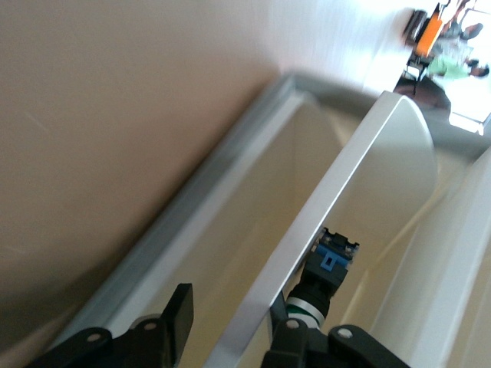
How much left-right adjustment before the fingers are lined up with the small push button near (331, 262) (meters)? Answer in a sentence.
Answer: The side offset from the fingertips to the small push button near (331, 262) works out to 0.063 meters right.
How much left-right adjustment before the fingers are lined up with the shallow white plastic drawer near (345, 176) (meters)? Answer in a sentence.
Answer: The side offset from the fingertips to the shallow white plastic drawer near (345, 176) works out to 0.061 meters right.
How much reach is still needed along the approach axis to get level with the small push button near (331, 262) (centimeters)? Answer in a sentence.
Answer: The remaining forward travel before the fingers are even with the small push button near (331, 262) is 2.3 centimeters.
